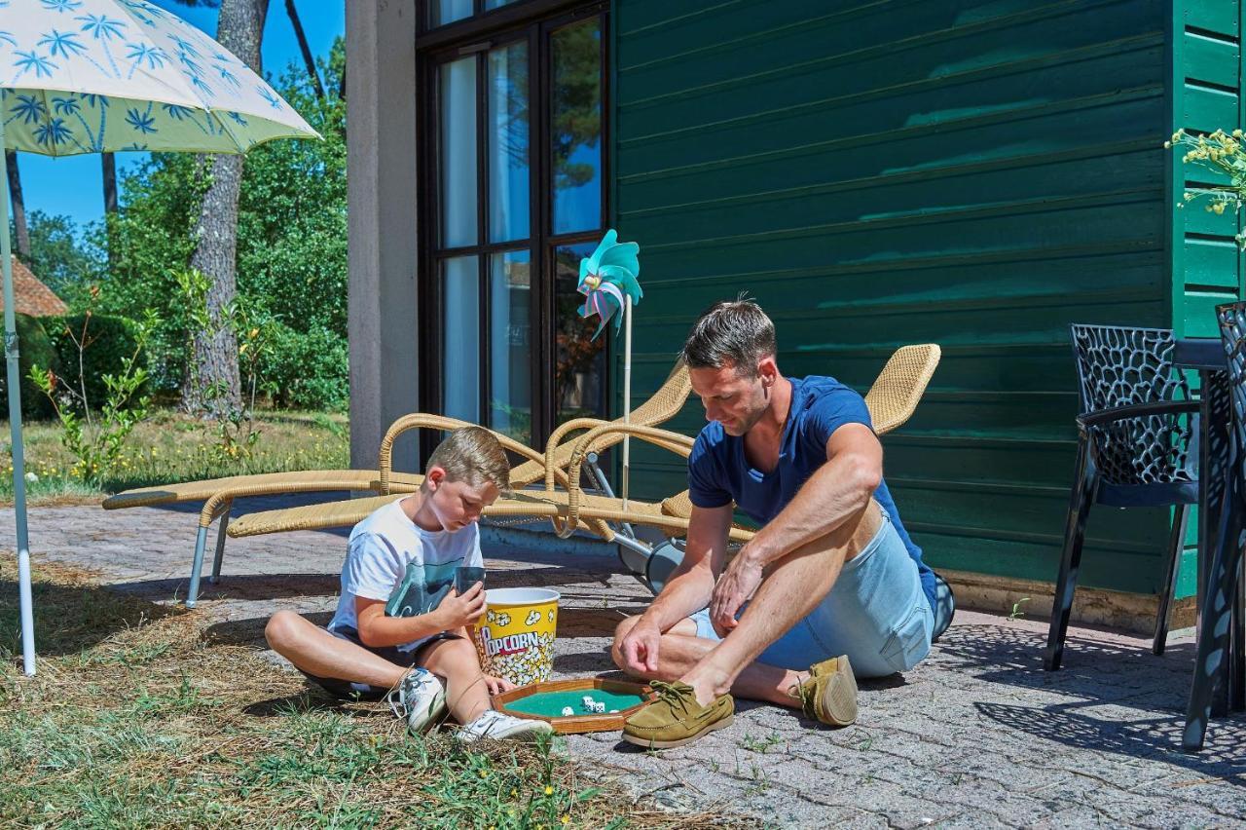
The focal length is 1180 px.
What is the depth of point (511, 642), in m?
3.049
